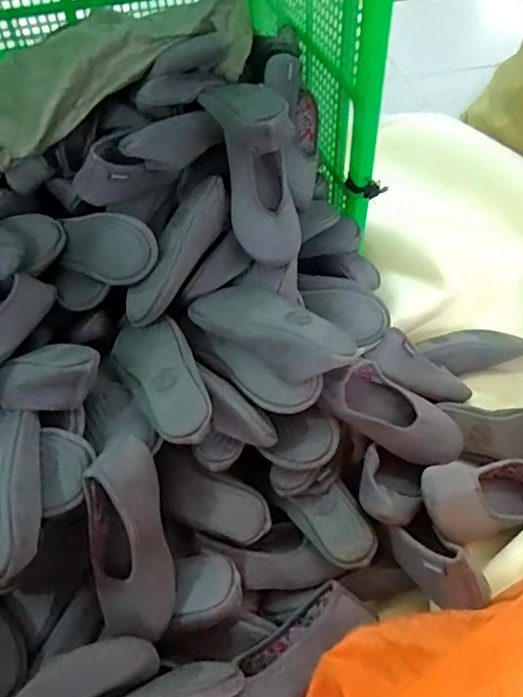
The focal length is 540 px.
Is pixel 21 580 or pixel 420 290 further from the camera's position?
pixel 420 290

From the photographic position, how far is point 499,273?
1.01m

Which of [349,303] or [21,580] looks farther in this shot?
[349,303]

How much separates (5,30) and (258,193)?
0.66 meters

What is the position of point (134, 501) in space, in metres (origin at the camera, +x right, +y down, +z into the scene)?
(-0.138, 0.167, 0.622)

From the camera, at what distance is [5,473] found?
2.009ft

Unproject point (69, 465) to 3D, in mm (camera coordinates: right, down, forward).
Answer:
(-219, 133, 651)

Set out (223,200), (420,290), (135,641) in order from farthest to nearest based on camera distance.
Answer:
(420,290) > (223,200) > (135,641)

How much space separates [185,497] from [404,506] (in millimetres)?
279

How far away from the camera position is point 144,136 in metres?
0.74

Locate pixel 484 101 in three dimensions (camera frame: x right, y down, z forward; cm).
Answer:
(57.7, -63.6, 132.4)

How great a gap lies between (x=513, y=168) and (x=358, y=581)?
899 mm

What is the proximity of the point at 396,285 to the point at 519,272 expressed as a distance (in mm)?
234

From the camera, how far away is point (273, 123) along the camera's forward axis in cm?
68.0

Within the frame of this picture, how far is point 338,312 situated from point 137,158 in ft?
1.18

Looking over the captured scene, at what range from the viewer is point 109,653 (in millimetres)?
610

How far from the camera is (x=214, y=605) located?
646 mm

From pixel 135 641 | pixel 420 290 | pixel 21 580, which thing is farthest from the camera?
pixel 420 290

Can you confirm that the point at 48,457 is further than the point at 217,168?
No

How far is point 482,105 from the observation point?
4.368ft

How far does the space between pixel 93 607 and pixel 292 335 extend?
408mm

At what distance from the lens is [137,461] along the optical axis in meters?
0.63

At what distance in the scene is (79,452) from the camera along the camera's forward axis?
65.0 centimetres
